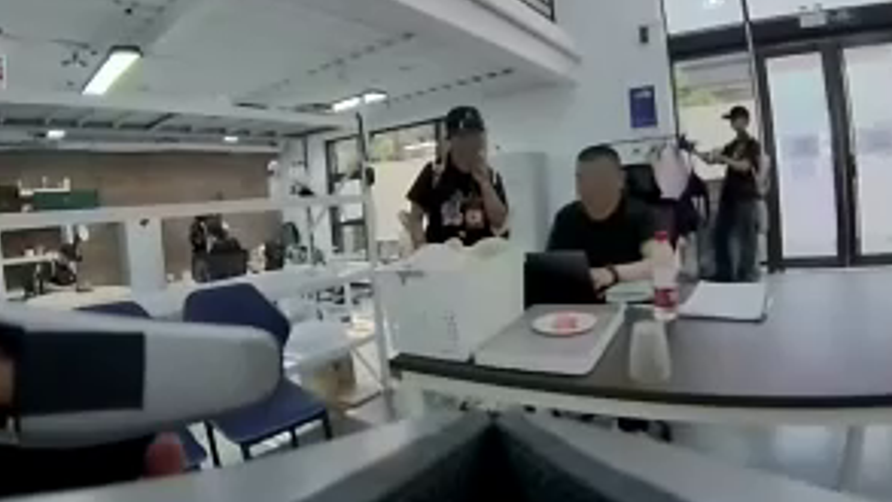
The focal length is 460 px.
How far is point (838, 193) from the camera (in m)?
4.070
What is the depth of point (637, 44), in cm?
481.1
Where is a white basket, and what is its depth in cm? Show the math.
Position in the image: (446, 314)
Edge pixels: (447, 268), (466, 357)
Span in pixels = sqrt((466 - 447)^2 + (357 - 268)^2) = 91 px
Physical span ≈ 20.2 cm
Depth = focal length * physical span / span in pixels = 460 * 20.2 / 91 = 102.1 cm
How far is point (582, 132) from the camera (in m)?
5.107
